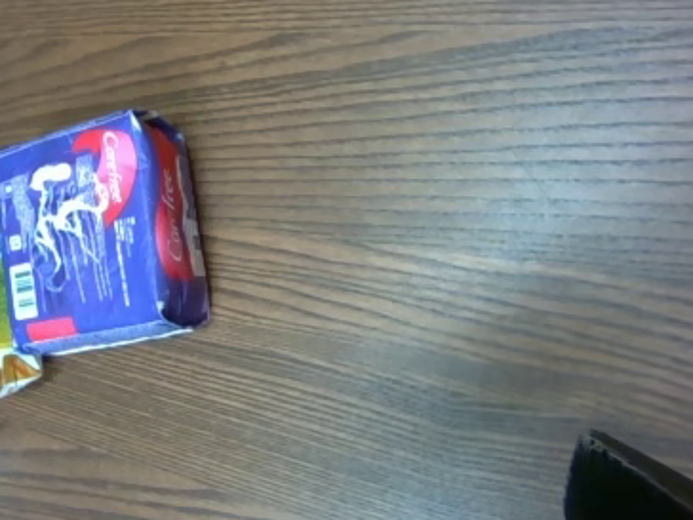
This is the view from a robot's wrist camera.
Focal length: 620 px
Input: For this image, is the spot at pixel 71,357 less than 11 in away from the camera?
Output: No
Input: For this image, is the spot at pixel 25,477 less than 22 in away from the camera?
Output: Yes
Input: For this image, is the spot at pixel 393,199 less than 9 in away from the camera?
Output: No
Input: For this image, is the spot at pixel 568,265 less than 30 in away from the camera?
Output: Yes
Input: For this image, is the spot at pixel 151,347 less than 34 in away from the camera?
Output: Yes
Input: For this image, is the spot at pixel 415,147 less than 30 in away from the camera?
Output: Yes
